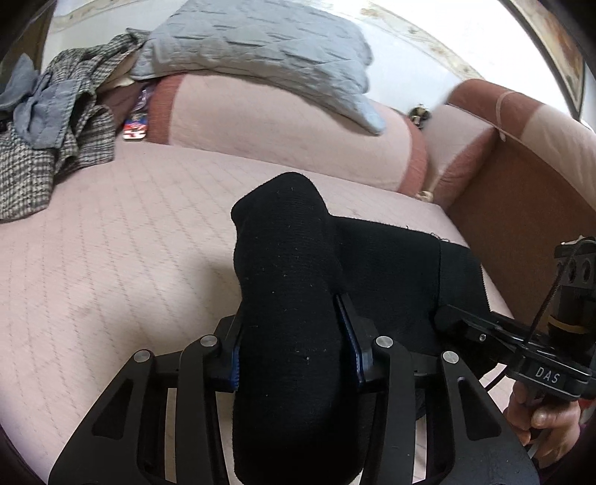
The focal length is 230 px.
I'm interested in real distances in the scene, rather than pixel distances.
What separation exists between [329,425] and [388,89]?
3.030 feet

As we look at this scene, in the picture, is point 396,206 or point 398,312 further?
point 396,206

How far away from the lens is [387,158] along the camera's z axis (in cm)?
53.8

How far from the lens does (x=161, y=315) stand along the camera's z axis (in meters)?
0.178

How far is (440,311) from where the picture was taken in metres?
0.125

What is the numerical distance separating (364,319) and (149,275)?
21.2cm

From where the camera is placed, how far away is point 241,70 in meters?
0.412

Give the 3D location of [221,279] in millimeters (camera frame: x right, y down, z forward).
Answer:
(-77, 37, 231)

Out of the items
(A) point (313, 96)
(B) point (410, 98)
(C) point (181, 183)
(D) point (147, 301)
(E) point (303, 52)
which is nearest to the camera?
(D) point (147, 301)

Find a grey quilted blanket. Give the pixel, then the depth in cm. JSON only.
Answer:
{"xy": [261, 56], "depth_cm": 37.4}

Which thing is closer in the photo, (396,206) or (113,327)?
(113,327)

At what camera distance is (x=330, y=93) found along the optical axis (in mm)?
428

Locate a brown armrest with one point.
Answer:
(522, 209)

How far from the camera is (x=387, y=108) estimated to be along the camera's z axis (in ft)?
1.943

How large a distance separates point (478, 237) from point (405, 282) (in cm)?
62.3

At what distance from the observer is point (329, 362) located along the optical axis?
0.247ft

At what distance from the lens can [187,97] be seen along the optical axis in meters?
0.417

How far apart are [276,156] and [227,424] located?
51.8 cm

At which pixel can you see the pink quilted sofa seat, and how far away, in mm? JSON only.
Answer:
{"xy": [112, 269], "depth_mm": 187}

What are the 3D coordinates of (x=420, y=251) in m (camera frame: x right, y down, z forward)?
(0.084, 0.005, 0.138)

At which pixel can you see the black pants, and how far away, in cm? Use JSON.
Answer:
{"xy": [287, 284], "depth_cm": 8.7}
